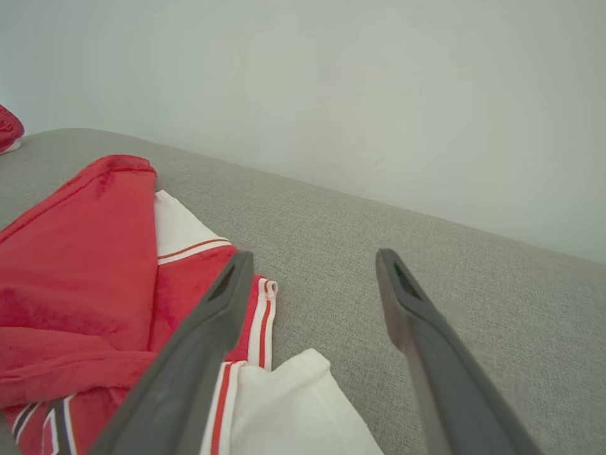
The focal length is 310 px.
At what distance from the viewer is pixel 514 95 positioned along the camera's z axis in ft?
1.302

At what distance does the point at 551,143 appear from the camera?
0.397 m

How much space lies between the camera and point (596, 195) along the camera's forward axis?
0.393 m

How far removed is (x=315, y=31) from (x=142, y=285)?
1.464 ft

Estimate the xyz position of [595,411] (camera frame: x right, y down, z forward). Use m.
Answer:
(0.186, 0.116, 0.165)

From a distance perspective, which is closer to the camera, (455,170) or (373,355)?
(373,355)

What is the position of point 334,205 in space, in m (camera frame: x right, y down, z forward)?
(0.040, -0.027, 0.375)

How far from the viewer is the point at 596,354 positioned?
0.200 m

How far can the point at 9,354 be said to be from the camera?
0.170 metres

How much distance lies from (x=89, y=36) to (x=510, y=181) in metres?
0.865

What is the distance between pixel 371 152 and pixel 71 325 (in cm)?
45.9

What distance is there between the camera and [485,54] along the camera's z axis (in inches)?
15.57

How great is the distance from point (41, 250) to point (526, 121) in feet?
1.815

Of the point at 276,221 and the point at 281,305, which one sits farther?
the point at 276,221

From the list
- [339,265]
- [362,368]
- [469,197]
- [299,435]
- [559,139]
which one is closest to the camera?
[299,435]

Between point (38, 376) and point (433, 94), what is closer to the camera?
point (38, 376)

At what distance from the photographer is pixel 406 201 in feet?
1.731

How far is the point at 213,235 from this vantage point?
28.7 cm

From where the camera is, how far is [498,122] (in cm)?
41.8

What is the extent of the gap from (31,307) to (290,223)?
8.29 inches

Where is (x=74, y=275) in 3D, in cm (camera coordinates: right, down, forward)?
(-15.9, 3.4, 22.1)

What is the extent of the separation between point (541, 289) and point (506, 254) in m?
0.055

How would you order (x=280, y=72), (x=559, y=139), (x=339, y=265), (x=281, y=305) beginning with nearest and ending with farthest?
(x=281, y=305)
(x=339, y=265)
(x=559, y=139)
(x=280, y=72)
